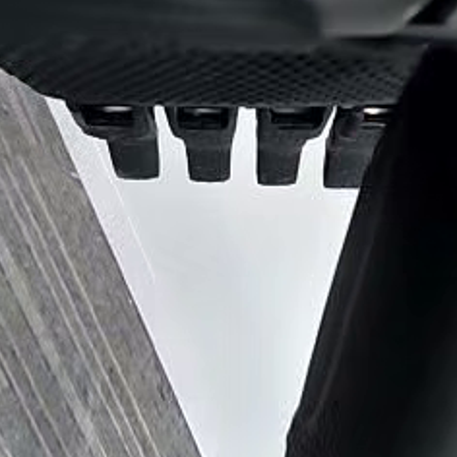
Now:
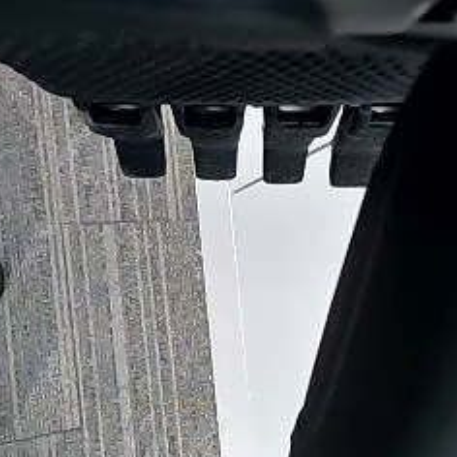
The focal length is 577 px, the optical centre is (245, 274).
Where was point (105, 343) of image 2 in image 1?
[7, 297]
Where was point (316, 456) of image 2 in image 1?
on the gripper
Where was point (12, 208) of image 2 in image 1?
out of view
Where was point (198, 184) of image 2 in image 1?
[52, 102]
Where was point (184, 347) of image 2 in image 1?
[95, 277]
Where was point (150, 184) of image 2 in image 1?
out of view
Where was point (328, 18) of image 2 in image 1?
on the gripper
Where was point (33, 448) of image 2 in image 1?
out of view
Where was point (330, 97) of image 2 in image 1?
on the gripper
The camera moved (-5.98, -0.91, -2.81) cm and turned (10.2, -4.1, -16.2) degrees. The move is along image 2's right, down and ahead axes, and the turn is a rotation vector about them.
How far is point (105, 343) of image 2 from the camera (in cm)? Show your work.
In image 1: (7, 297)
Lens distortion: small
Without the rotation = (7, 297) rotated by (-10.2, 4.1, 16.2) degrees = (40, 337)
Disparity in x = 40 - 105 = -65 px
Pixels from centre = 40 - 245 = -205 px
Depth = (focal length * move right - pixels from centre * move ahead) / disparity = (577 * (-5.98) - (-205) * (-2.81)) / (-65) = (-3450.46 - 576.05) / (-65) = -4026.51 / (-65) = 61.9 cm
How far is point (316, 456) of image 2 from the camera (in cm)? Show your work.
In image 1: it moves with the camera, so can't triangulate
Depth: about 6.2 cm
